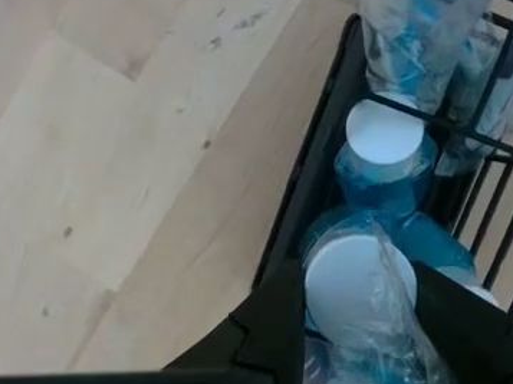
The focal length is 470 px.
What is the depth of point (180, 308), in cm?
23.9
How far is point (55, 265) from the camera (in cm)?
23.3
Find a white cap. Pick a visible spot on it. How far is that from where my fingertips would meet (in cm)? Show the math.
Where the fingertips would meet: pixel (355, 277), depth ≈ 11.0 cm
White cap: pixel (384, 131), depth ≈ 12.1 cm
Ahead = object depth − fingertip depth = 12.1 − 11.0 = 1.1 cm
Right of the fingertips ≈ 0.8 cm
Down from the fingertips ≈ -3.6 cm
Distance = √(ahead² + right² + down²) = √(1.1² + 0.8² + (-3.6)²) = 3.8 cm
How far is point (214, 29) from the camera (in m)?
0.22
